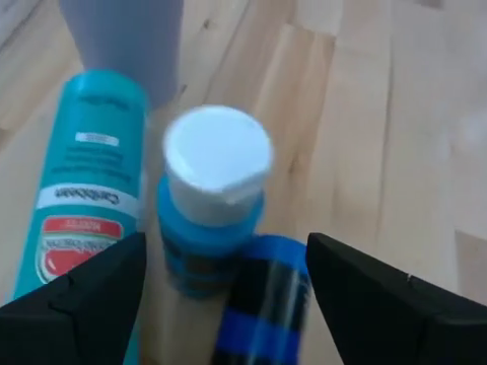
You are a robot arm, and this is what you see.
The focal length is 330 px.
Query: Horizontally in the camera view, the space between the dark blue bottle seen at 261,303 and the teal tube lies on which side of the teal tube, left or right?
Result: Right.
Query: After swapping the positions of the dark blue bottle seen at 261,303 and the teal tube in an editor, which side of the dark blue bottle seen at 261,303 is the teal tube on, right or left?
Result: Right.
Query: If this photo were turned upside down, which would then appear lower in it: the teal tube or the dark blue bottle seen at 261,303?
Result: The teal tube.
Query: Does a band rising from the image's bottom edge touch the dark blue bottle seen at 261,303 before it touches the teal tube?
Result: Yes.
